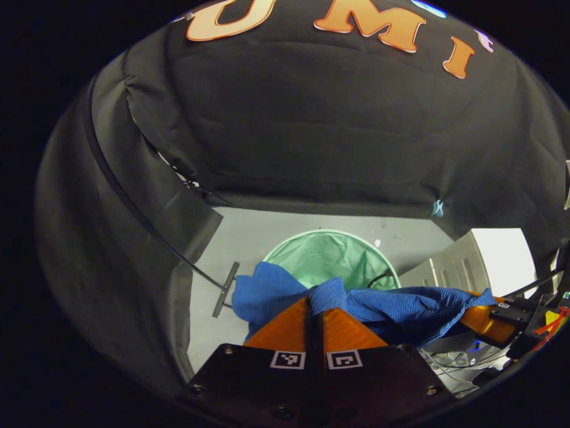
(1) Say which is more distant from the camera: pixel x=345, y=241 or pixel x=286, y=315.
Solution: pixel x=345, y=241
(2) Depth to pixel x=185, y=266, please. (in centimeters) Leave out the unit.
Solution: 81.4
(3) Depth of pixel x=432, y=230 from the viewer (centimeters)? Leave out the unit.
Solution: 109.3
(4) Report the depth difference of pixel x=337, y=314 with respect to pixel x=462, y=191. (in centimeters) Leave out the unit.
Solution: -67.8
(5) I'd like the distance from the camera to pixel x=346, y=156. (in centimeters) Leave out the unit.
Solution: 80.8
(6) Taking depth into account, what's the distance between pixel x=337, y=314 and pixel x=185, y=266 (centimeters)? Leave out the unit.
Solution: 90.8
